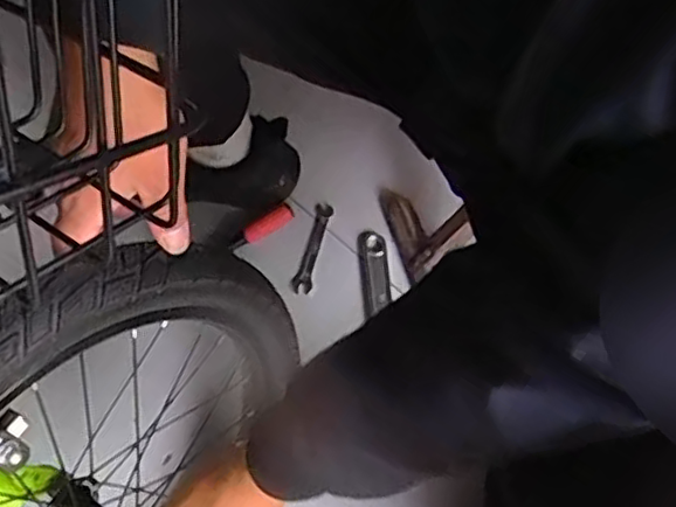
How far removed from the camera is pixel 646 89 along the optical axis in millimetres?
239

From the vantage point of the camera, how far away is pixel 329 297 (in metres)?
0.84

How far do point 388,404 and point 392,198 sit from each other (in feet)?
1.74

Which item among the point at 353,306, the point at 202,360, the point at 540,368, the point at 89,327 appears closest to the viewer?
the point at 540,368

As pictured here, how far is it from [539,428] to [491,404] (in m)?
0.02

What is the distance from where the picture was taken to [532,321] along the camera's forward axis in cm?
31.7

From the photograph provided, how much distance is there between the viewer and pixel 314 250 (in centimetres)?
86.4

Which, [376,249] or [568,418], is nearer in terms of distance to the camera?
[568,418]

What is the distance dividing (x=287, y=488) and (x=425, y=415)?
13.9cm

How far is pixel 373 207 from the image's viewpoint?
2.870ft

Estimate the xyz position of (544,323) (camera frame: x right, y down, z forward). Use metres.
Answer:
(0.091, 0.031, 0.311)

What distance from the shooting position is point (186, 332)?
0.54 meters

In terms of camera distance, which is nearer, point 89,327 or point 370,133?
point 89,327

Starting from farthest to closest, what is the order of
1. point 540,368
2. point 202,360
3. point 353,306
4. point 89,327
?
point 353,306, point 202,360, point 89,327, point 540,368

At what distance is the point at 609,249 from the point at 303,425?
0.669 feet

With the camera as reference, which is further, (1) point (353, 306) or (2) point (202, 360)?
(1) point (353, 306)

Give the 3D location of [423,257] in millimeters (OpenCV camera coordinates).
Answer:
(102, 5, 837)

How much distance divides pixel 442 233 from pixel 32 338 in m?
0.53

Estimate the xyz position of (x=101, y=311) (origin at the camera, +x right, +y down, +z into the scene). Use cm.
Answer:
(-14.3, 3.5, 42.8)

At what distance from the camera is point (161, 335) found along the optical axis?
20.72 inches

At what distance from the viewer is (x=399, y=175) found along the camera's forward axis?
0.88 m

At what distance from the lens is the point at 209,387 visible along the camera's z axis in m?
0.60

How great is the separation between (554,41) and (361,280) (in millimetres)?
602
